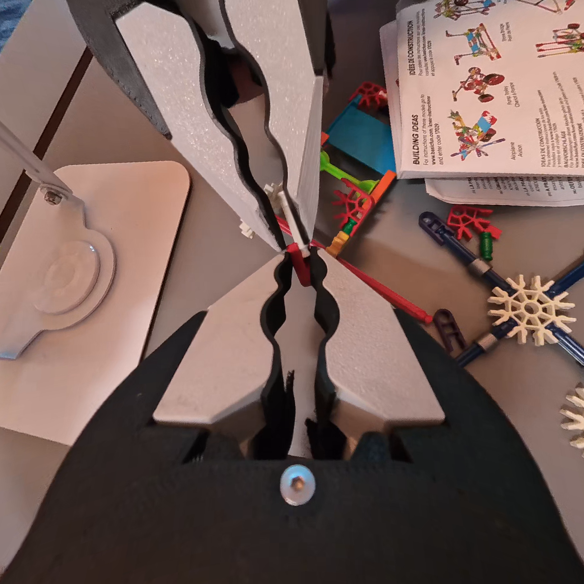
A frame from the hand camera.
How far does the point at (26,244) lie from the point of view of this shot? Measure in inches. 10.5 inches
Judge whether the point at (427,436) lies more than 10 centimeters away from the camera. no
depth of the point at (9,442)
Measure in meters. 0.217 meters
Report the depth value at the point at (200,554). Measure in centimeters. 4.3 centimeters
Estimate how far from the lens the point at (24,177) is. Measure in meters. 0.305 meters
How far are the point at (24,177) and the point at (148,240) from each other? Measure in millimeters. 190 millimeters
